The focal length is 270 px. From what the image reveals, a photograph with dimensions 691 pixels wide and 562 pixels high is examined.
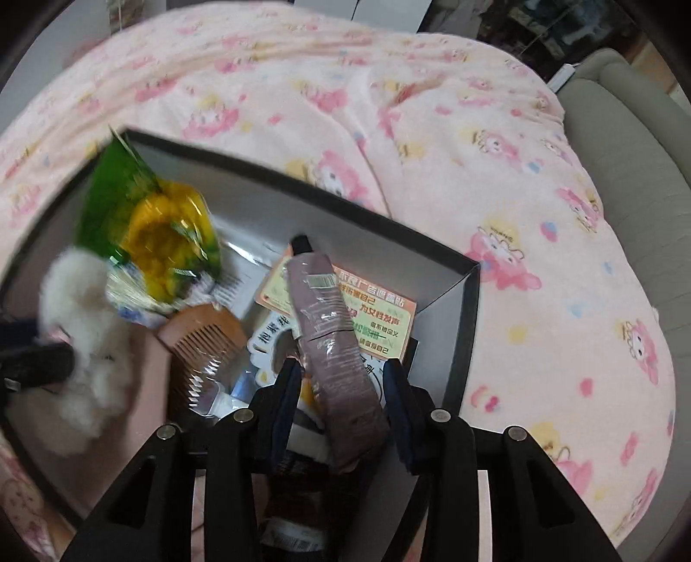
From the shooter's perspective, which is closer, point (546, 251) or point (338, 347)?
point (338, 347)

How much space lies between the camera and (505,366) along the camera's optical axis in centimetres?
18.7

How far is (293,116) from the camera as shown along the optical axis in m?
0.289

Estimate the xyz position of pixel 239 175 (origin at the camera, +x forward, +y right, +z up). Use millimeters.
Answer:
(150, -66, 77)

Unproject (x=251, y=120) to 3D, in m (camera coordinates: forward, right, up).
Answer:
(0.273, -0.115, 0.224)

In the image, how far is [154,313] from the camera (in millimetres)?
155

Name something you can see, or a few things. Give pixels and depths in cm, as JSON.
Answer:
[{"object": "mauve tube", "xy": [333, 346], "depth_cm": 15.7}]

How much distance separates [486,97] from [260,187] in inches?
21.67

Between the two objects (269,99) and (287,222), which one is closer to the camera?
(287,222)

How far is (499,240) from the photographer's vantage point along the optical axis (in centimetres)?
24.0

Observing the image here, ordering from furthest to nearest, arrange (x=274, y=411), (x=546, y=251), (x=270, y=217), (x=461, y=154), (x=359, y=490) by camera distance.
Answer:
1. (x=461, y=154)
2. (x=546, y=251)
3. (x=270, y=217)
4. (x=359, y=490)
5. (x=274, y=411)

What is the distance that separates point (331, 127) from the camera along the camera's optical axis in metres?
0.294

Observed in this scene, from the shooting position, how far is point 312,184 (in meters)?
0.147

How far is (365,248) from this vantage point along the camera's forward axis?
17.1cm

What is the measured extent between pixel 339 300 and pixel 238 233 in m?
0.101

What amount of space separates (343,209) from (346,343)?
8.0cm

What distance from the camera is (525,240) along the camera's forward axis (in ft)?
0.787
